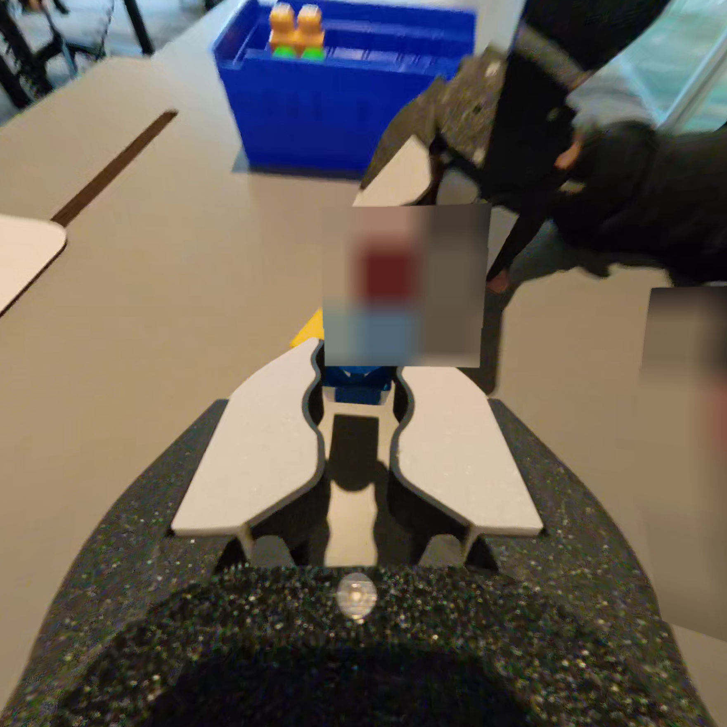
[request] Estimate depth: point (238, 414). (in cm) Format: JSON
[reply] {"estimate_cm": 8.8}
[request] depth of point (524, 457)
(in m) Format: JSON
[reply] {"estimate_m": 0.078}
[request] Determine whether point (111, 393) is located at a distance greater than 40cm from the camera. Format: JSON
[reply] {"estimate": false}
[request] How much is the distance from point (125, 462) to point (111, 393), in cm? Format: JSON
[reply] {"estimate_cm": 5.4}
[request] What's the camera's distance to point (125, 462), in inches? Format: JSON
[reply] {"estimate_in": 8.1}
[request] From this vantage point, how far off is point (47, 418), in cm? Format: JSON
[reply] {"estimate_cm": 21.6}
